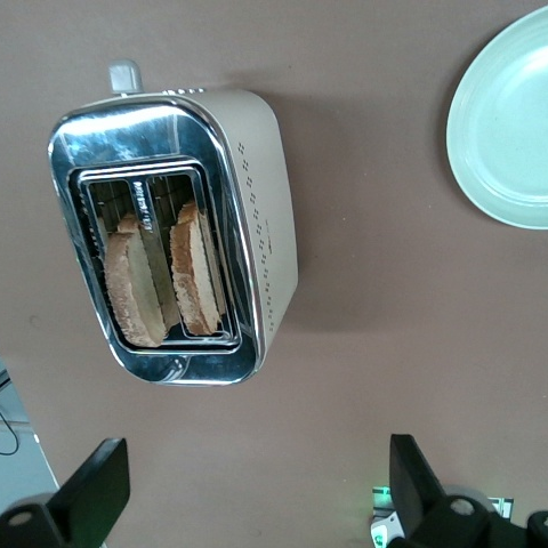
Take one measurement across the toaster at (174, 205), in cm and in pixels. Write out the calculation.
Physical span ~ 24.7 cm
Edge pixels: (155, 93), (204, 383)
Span in the image = sqrt((204 - 155)**2 + (383 - 93)**2) = 294 px
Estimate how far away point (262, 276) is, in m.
0.373
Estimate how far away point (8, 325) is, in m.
0.670
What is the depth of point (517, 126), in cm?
42.3
